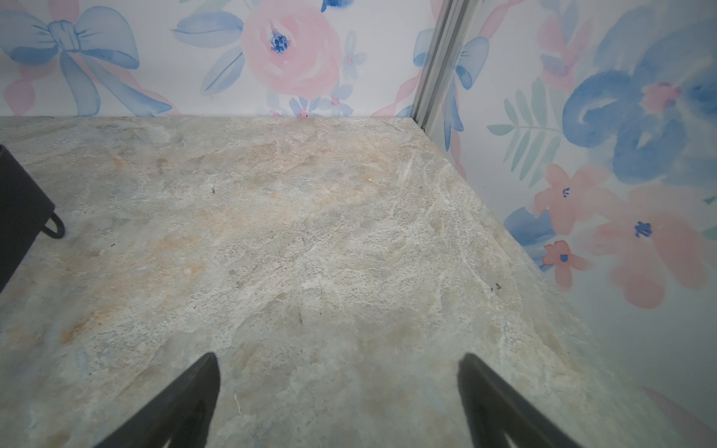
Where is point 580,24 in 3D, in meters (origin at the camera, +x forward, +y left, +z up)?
(0.243, -0.234, 0.181)

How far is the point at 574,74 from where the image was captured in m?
0.251

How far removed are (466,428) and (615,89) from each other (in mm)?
293

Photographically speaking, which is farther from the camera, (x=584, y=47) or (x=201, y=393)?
(x=584, y=47)

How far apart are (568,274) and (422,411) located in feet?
0.775

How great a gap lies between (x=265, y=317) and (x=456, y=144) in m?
0.390

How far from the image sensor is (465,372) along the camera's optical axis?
89 mm

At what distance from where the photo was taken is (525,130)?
30.3cm

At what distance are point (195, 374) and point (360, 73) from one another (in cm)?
44.0

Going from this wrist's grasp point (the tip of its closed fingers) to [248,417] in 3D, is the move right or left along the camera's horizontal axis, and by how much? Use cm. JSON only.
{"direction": "left", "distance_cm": 5.1}

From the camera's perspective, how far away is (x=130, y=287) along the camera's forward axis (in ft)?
0.617

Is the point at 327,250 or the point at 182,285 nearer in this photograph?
the point at 182,285

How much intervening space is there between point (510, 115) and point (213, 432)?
1.364ft

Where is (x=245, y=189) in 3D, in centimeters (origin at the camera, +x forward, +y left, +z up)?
(27.3, 10.1, 3.5)

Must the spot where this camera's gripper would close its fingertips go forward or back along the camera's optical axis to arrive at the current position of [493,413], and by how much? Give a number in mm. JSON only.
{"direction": "back", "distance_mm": 21}

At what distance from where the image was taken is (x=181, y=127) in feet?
1.105

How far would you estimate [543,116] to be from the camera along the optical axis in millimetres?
282

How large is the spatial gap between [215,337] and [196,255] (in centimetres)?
7.1

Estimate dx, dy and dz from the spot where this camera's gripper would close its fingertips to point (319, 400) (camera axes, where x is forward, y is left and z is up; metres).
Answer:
(0.061, 0.011, -0.052)

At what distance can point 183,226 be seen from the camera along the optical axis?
231 millimetres

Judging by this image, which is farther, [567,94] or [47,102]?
[47,102]

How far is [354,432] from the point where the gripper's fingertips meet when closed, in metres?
0.083

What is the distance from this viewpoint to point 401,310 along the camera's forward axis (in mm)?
201

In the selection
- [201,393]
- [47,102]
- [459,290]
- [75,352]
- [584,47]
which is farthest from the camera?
[47,102]

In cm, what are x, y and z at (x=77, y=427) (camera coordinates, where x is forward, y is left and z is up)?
(13.4, 14.0, -10.3)

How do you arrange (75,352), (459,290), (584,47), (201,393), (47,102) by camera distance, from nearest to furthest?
1. (201,393)
2. (75,352)
3. (459,290)
4. (584,47)
5. (47,102)

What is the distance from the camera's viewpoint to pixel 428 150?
1.218 ft
